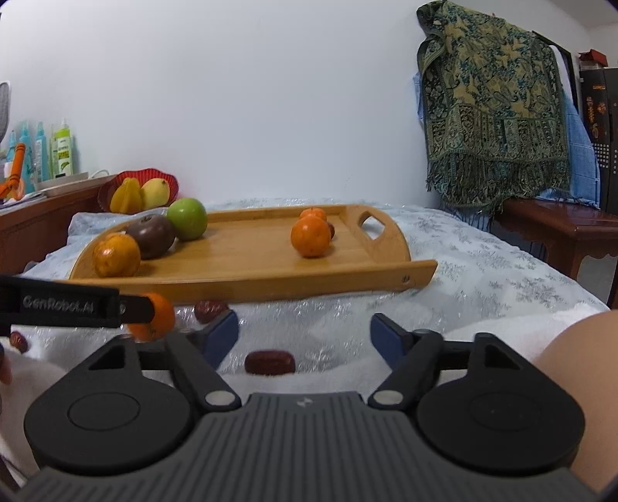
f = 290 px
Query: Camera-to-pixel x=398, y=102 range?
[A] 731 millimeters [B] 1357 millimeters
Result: A
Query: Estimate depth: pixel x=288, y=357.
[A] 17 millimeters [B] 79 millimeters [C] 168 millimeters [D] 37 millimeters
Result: C
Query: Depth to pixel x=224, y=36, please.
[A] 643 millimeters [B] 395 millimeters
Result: A
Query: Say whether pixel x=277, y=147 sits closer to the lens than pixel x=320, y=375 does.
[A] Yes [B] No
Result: B
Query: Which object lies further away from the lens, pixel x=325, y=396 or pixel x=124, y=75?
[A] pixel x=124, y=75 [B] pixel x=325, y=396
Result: A
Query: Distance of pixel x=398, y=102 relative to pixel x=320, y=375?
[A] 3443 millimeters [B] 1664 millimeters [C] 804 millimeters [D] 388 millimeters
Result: C
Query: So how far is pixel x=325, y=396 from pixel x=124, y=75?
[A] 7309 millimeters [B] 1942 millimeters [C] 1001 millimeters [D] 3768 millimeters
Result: C
